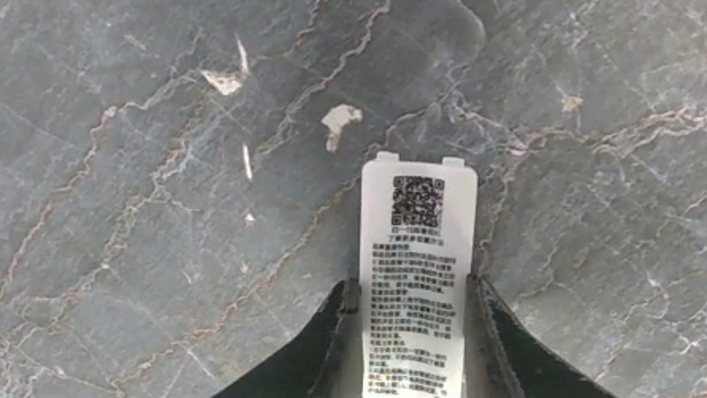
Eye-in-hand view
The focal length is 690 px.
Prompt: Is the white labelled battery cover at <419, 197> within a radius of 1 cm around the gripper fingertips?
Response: No.

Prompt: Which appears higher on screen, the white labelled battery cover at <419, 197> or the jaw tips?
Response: The white labelled battery cover at <419, 197>.

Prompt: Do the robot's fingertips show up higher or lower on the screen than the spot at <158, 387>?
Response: Higher.

